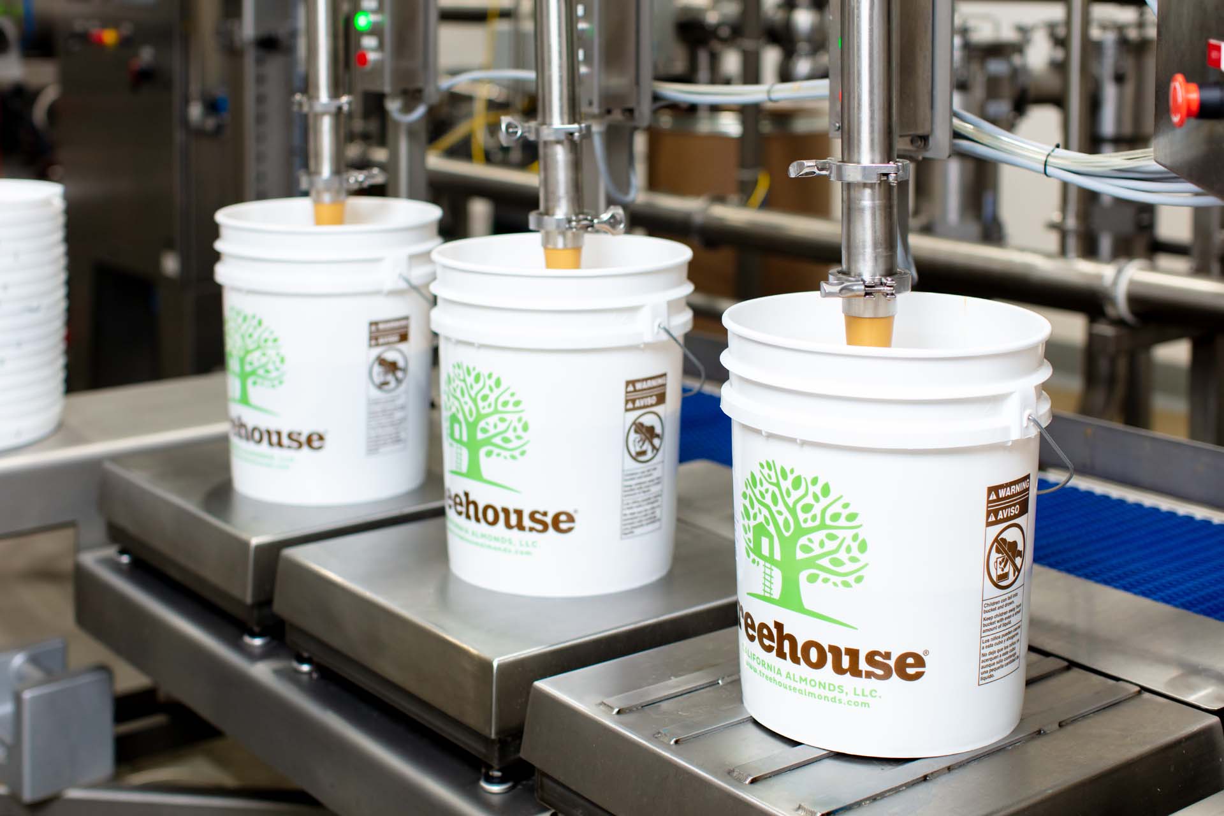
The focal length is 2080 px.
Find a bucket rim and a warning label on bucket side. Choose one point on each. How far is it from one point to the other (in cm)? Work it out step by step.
Bucket rim: at (891, 349), depth ≈ 185.8 cm
Warning label on bucket side: at (1003, 579), depth ≈ 195.1 cm
Offset in the image plane ≈ 24.3 cm
Depth offset = 195.1 - 185.8 = 9.3 cm
Total distance = √(offset in the image plane² + depth offset²) = √(24.3² + 9.3²) = 26.0 cm
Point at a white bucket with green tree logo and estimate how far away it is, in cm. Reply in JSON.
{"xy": [884, 520], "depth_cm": 189.6}
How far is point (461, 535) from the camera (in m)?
2.338
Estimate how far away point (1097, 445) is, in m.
2.778
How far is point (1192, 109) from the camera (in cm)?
177.6
